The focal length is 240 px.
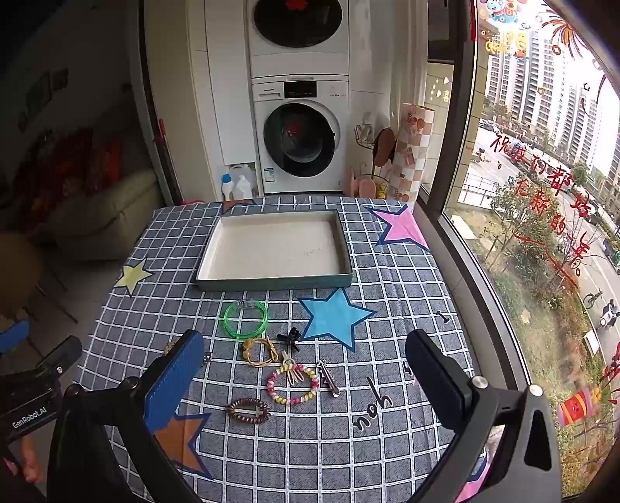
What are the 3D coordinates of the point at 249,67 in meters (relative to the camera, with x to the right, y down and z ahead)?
(-0.325, -1.195, 1.048)

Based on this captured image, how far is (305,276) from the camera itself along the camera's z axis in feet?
1.37

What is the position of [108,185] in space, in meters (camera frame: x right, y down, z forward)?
(-1.375, -0.558, 1.189)

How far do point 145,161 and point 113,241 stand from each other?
58.3cm

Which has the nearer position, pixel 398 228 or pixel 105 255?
pixel 398 228

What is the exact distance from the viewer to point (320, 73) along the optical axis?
1.08 meters

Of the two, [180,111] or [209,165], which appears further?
[209,165]

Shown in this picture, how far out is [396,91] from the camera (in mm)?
1100

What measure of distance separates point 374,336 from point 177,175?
1361 millimetres

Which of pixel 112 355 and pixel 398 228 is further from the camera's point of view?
pixel 398 228

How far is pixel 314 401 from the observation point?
0.980 ft

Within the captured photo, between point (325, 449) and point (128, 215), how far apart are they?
54.84 inches

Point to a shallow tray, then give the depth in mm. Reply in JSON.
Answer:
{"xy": [271, 281], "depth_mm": 419}

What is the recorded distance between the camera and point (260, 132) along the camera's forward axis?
1370 mm

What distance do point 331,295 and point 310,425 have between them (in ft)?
0.76

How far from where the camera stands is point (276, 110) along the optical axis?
4.012ft

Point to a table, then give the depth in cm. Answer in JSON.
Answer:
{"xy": [388, 445], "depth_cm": 24.2}

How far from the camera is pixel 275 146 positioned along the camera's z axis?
4.638 ft

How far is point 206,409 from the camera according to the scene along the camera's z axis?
284mm
